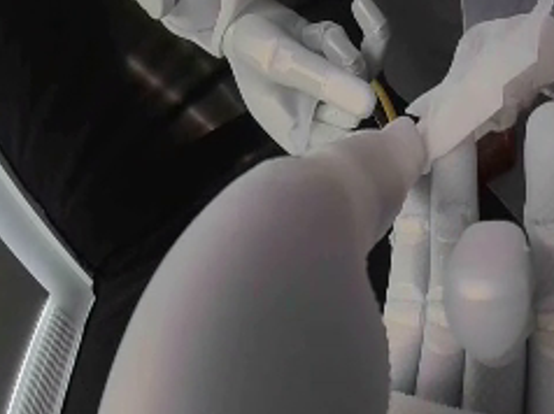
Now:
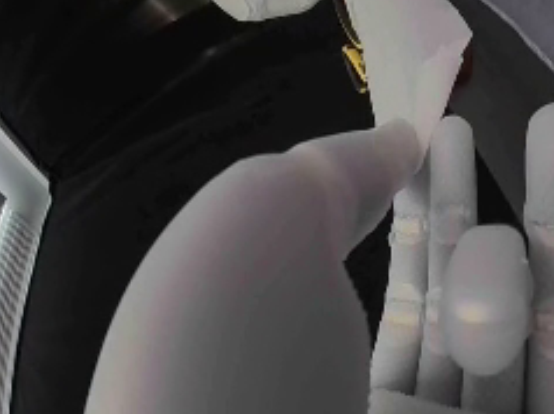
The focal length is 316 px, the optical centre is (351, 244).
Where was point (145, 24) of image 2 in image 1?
[184, 133]
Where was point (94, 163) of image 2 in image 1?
[137, 267]
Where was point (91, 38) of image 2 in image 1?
[134, 147]
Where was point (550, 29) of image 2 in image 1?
out of view
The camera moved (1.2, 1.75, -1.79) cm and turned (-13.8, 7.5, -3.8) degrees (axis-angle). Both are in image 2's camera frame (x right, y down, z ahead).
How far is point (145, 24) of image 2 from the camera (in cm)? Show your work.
Same point in image 1: (184, 133)
Lens distortion: too large to triangulate
Depth ≈ 88.4 cm
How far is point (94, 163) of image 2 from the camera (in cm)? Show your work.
Same point in image 1: (137, 267)
Lens distortion: too large to triangulate
Depth ≈ 107.2 cm
